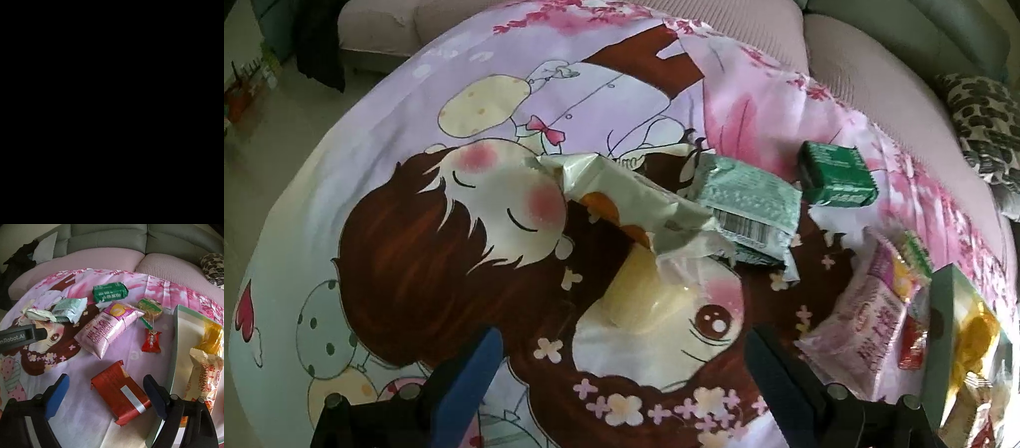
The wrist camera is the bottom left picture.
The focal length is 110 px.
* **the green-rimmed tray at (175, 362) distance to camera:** 115 millimetres
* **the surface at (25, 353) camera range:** 168 millimetres
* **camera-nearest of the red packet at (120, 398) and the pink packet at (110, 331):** The red packet
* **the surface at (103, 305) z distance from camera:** 221 millimetres
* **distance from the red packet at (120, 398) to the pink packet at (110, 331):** 86 millimetres
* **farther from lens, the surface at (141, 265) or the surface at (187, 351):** The surface at (141, 265)
